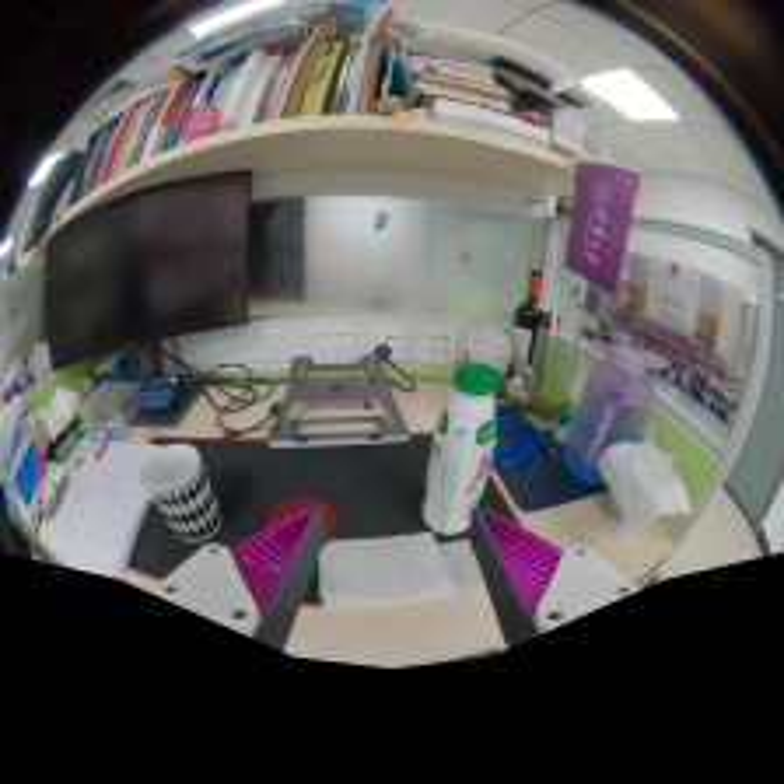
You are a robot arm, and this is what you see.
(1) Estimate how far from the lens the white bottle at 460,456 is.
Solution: about 26.9 cm
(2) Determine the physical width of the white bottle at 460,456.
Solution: about 6.0 cm
